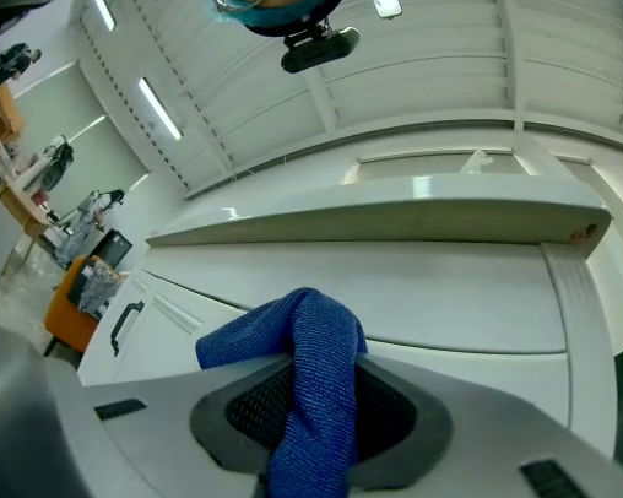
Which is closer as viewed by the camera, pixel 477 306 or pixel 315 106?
pixel 477 306

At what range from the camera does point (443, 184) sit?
135mm

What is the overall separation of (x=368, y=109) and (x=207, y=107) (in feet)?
7.928

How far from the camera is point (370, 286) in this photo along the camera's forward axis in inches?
5.80

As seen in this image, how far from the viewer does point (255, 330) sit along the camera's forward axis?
3.89 inches

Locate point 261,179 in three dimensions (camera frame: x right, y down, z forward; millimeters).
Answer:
(-653, -908, 2335)

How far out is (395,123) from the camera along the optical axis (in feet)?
5.228

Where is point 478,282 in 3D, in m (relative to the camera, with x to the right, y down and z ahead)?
(0.126, 0.024, 0.108)

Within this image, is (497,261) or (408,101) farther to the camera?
(408,101)

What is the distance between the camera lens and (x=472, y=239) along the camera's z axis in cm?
13.0

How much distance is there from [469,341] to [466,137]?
2082mm

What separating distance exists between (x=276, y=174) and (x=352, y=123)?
108.5 cm

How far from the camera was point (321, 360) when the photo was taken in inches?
3.16

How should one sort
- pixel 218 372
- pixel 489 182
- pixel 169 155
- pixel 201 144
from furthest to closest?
pixel 169 155 → pixel 201 144 → pixel 489 182 → pixel 218 372

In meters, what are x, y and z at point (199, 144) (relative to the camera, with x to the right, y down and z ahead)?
(-2.012, -1.880, 2.844)

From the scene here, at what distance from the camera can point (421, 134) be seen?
1518 millimetres

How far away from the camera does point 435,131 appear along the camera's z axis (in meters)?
1.450

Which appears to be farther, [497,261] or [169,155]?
[169,155]

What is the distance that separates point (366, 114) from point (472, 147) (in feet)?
3.772

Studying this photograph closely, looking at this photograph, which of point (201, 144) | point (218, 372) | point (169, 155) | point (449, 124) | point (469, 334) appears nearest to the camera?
point (218, 372)

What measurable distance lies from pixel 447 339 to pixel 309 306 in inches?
3.68

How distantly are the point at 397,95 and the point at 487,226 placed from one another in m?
2.174

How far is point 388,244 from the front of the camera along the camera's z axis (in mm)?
170
